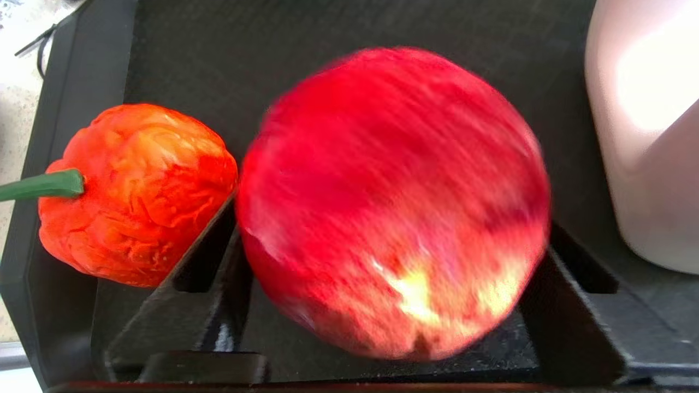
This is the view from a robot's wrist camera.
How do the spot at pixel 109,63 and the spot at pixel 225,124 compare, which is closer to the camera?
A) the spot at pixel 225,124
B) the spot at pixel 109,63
A) the spot at pixel 225,124
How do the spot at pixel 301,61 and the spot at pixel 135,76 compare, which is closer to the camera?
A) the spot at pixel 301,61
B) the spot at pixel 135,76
A) the spot at pixel 301,61
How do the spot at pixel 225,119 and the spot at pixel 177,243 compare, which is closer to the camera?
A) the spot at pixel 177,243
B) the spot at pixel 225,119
A) the spot at pixel 177,243
